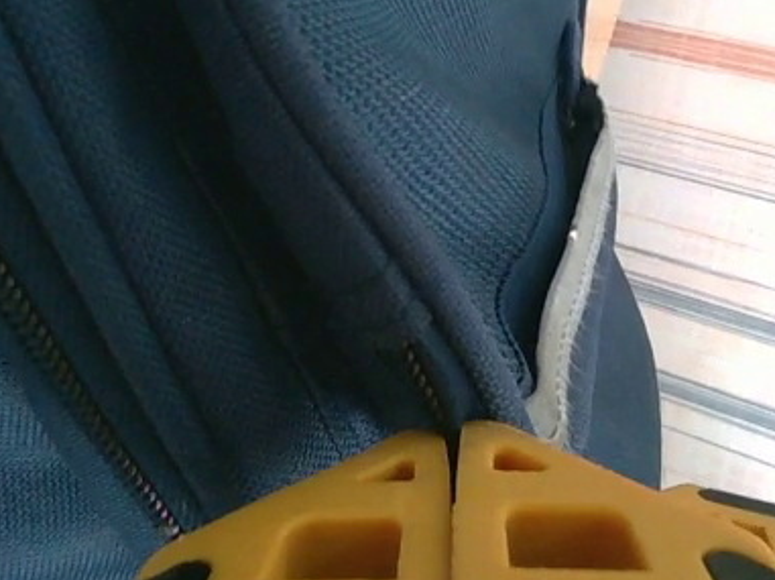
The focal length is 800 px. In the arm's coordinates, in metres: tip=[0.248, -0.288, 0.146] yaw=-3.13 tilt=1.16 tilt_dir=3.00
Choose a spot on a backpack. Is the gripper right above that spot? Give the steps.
Backpack: pixel (208, 186)
Spot straight below the gripper: (355, 433)
Gap right in the picture: about 0.000 m
Gap up in the picture: about 0.033 m
Picture right, in the arm's axes = (cos(yaw), sin(yaw)) = (cos(-3.13), sin(-3.13)) = (-1.000, -0.012)
Picture up, in the arm's axes = (-sin(yaw), cos(yaw)) = (0.012, -1.000)
Move = gap right * picture right + gap up * picture up = 0.000 * (-1.000, -0.012) + 0.033 * (0.012, -1.000) = (0.000, -0.033) m
New position = tip + move = (0.248, -0.288) + (0.000, -0.033) = (0.248, -0.321) m
Distance to move = sqrt(0.000^2 + (-0.033)^2) = 0.033 m
Lined up (within 0.02 m)? 0.033 >= 0.02, so no
